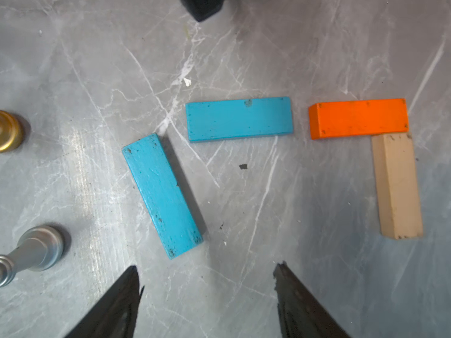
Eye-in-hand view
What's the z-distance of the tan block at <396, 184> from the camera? Approx. 7.1 inches.
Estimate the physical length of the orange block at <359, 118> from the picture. Approx. 3.6 inches.
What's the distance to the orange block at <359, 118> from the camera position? Approx. 7.1 inches.
